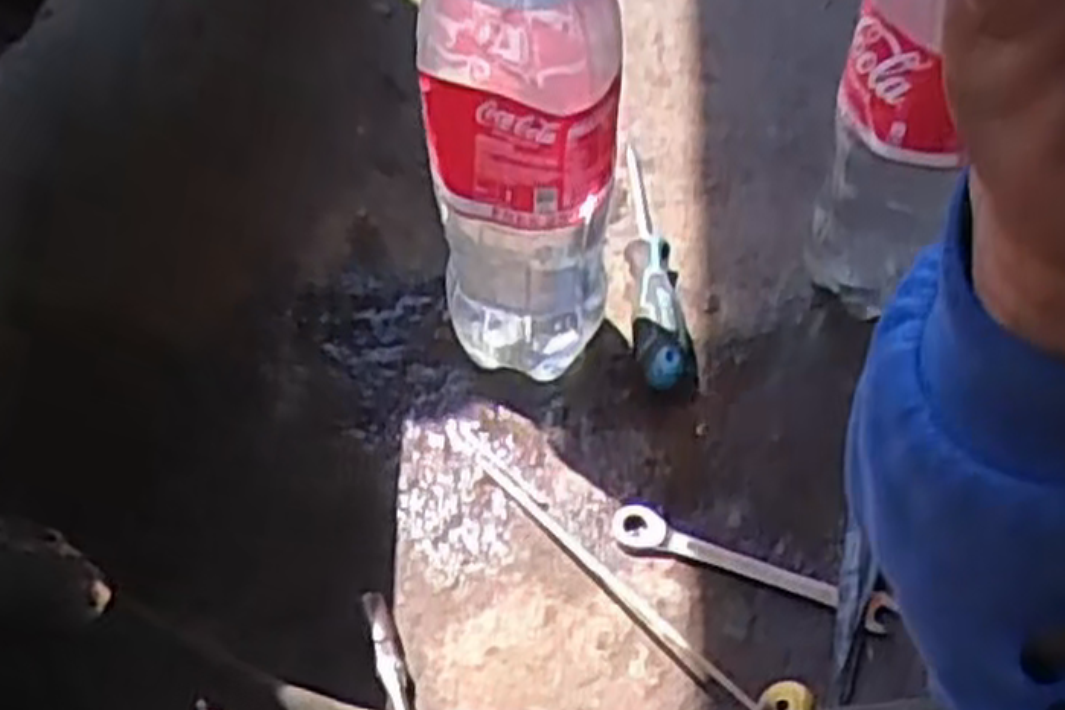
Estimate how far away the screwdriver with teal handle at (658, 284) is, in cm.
78.7
